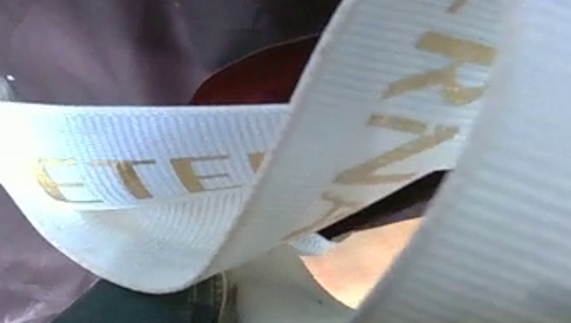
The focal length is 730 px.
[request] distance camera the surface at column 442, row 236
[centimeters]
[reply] 5.4
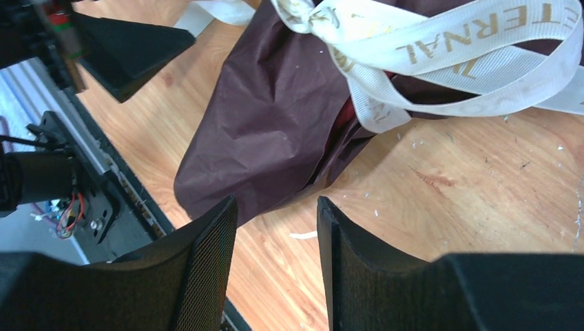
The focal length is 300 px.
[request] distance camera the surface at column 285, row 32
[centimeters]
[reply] 19.3
